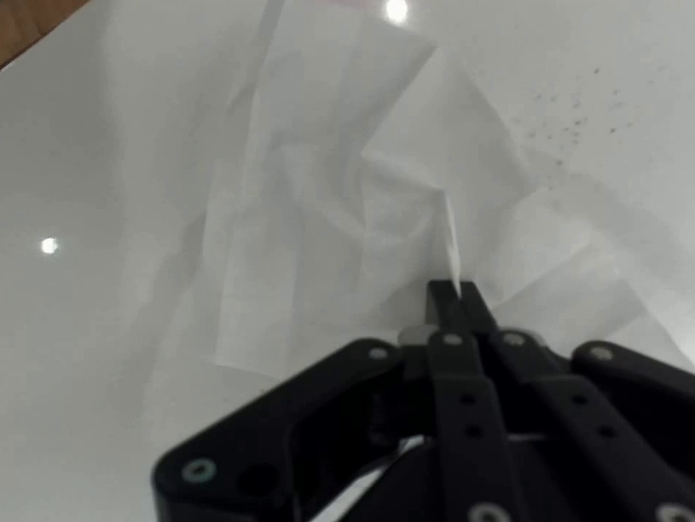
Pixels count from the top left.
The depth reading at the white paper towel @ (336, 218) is 7.1 inches.
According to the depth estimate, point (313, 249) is 7.2 inches from the camera.
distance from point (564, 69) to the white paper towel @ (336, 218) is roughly 3.5 inches
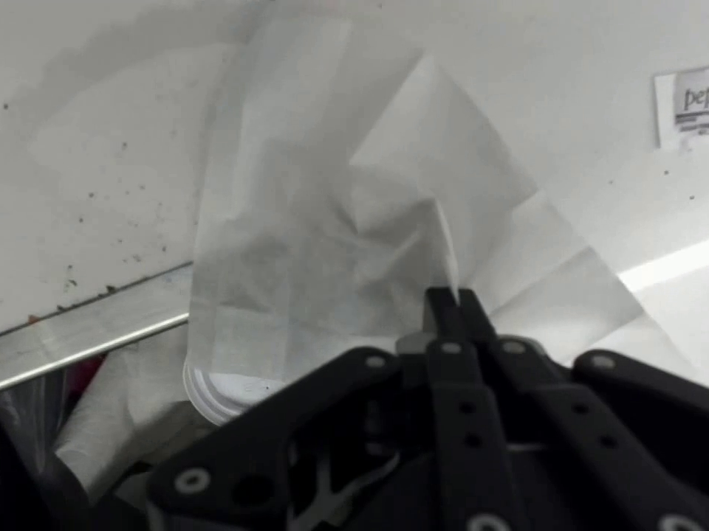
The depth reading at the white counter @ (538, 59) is 7.1 inches.
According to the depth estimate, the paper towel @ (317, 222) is 7.1 inches from the camera.
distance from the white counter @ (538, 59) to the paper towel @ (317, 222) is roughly 3.6 inches
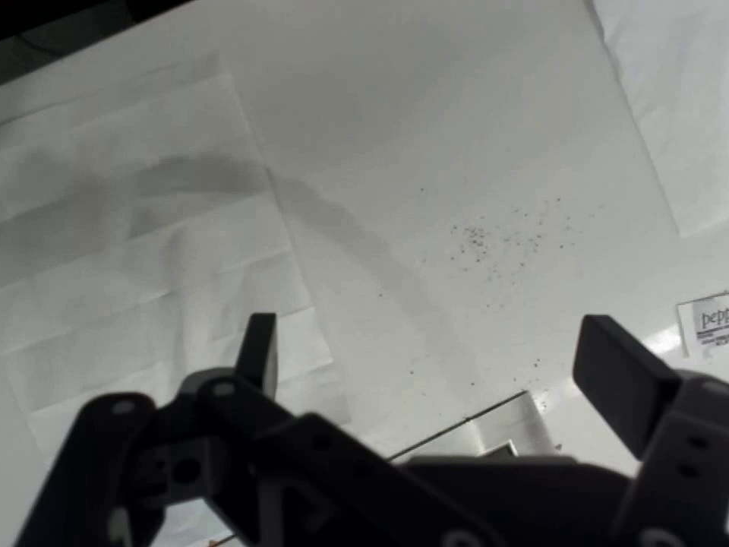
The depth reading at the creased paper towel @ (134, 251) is 8.6 inches.
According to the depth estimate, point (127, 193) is 8.6 inches from the camera.
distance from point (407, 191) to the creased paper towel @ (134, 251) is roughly 4.5 inches
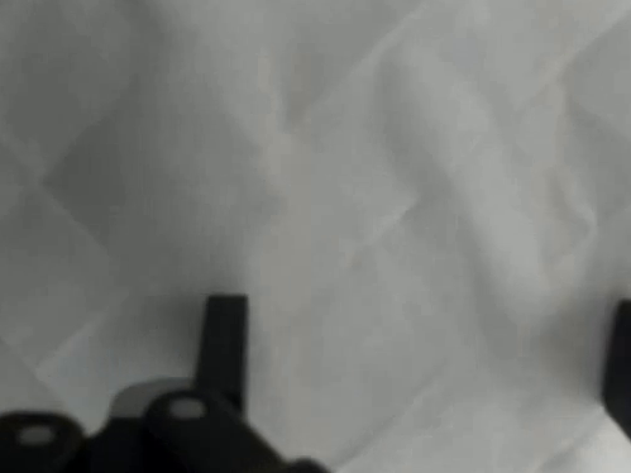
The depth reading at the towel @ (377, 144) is 6.5 inches.
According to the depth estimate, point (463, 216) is 6.6 inches from the camera.
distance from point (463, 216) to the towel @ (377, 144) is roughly 0.8 inches
